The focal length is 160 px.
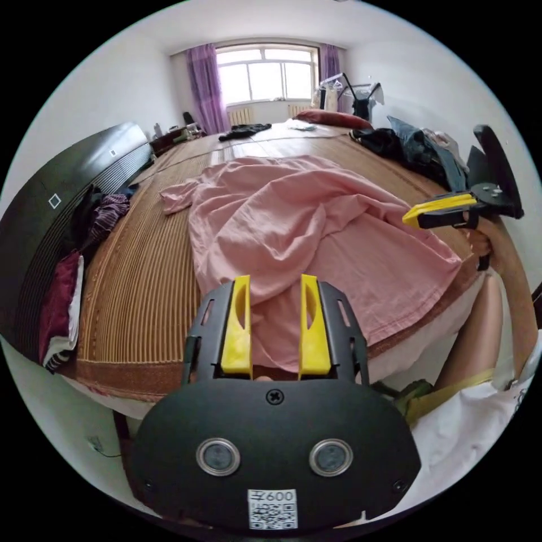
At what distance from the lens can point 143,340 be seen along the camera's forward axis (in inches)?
10.43

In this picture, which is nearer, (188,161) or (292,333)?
(292,333)

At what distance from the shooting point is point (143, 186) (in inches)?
30.33

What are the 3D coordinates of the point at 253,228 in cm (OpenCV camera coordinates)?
(-4.4, -10.4, 33.3)

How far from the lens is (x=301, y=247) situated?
12.75 inches

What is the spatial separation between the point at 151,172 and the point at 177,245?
124.5cm

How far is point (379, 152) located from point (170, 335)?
134.3cm

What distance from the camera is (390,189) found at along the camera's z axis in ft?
1.66

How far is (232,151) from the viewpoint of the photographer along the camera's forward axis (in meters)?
0.84

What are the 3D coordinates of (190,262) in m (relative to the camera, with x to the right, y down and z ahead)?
(-0.210, -0.038, 0.368)

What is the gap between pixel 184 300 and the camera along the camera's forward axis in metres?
0.31

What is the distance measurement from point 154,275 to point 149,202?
53.0cm

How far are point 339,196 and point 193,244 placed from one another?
0.41 m

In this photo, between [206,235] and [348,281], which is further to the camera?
[206,235]

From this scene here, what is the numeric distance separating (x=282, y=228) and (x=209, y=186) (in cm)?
40.5

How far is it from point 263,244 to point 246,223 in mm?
77

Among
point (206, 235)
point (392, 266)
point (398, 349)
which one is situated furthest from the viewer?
point (206, 235)

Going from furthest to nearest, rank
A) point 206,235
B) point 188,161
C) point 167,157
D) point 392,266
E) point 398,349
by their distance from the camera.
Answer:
1. point 167,157
2. point 188,161
3. point 206,235
4. point 392,266
5. point 398,349

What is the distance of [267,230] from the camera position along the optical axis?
33.8 centimetres

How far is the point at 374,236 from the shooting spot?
359mm

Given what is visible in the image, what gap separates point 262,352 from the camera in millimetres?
247

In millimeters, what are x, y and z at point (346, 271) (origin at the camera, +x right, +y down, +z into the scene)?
(151, -11, 313)

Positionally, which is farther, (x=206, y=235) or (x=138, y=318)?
(x=206, y=235)
